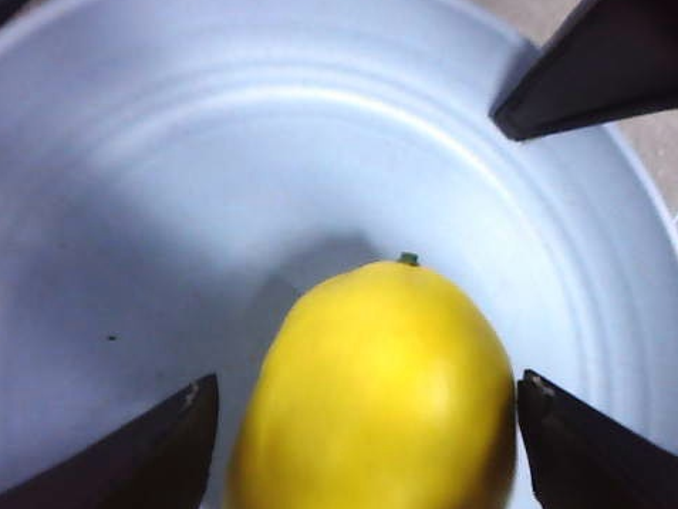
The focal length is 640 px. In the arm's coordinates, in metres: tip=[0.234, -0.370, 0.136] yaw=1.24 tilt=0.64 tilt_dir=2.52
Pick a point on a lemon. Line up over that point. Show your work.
Lemon: at (374, 435)
Going straight down, the gripper lands at: (369, 394)
Error right in the picture ≈ -0.004 m
Error up in the picture ≈ -0.008 m
Picture right, in the arm's axes = (cos(yaw), sin(yaw)) = (cos(1.24), sin(1.24)) = (0.325, 0.946)
Picture up, in the arm's axes = (-sin(yaw), cos(yaw)) = (-0.946, 0.325)
Move = error right · picture right + error up · picture up = -0.004 · (0.325, 0.946) + (-0.008) · (-0.946, 0.325) = (0.006, -0.006) m
Goal = tip + move = (0.234, -0.370) + (0.006, -0.006) = (0.240, -0.376) m
Length of the move = √(0.006² + (-0.006)²) = 0.008 m
Already lined up (within 0.02 m)? 0.008 < 0.02, so yes
